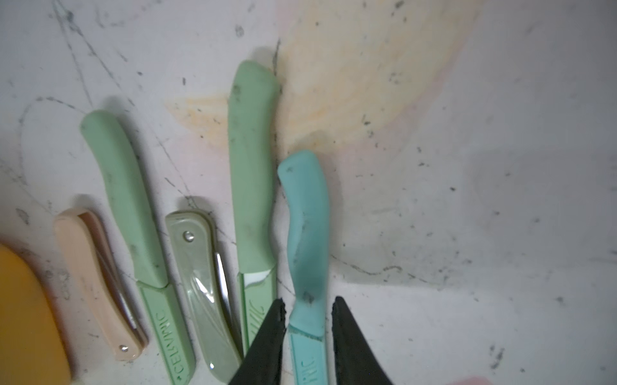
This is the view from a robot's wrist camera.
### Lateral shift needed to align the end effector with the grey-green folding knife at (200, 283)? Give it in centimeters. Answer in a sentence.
The TCP must translate sideways to align with the grey-green folding knife at (200, 283), by 5.4cm to the left.

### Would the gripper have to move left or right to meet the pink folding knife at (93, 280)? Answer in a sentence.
To center on the pink folding knife at (93, 280), the arm must translate left.

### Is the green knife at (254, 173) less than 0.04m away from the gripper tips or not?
No

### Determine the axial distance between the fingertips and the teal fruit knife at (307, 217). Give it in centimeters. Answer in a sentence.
In the gripper's forward direction, the gap from the tips to the teal fruit knife at (307, 217) measures 1.2cm.

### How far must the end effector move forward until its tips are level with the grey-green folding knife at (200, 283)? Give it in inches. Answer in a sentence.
Measured along the approach axis, the fingertips are short of the grey-green folding knife at (200, 283) by 0.6in.

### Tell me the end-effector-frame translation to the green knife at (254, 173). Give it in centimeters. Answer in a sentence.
The fingertips will meet the green knife at (254, 173) after a gripper-frame move of 2.2cm to the left, 5.3cm up and 2.0cm forward.

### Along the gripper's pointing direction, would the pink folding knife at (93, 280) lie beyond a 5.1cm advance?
No

